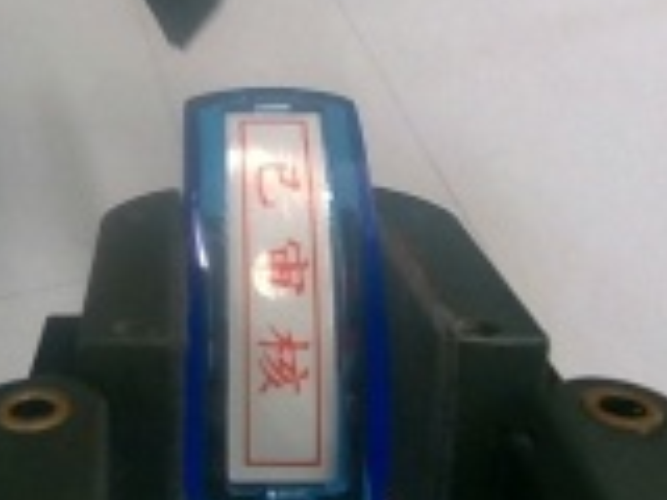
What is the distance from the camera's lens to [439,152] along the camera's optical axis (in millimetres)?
368

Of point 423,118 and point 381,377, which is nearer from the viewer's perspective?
point 381,377

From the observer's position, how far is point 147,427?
0.08m

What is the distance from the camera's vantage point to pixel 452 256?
93 mm

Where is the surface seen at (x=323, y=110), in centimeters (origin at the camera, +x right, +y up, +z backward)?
(-0.2, 1.6, -10.5)

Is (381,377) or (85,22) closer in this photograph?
(381,377)

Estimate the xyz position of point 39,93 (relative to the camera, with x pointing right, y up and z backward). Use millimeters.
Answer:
(-131, 70, -388)

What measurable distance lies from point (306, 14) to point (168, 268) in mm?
360

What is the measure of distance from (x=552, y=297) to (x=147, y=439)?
10.28 inches

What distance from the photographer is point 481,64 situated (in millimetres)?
406

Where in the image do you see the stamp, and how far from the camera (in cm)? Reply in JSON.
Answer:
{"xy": [281, 297], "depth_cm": 9.2}

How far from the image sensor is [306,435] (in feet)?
0.30

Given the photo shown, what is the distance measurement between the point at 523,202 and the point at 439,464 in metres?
0.28

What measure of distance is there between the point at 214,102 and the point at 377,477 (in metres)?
0.05

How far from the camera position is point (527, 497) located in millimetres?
79

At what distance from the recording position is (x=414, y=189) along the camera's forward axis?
1.165 feet

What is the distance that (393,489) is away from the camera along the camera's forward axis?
9.1 cm

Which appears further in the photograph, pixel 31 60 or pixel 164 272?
pixel 31 60
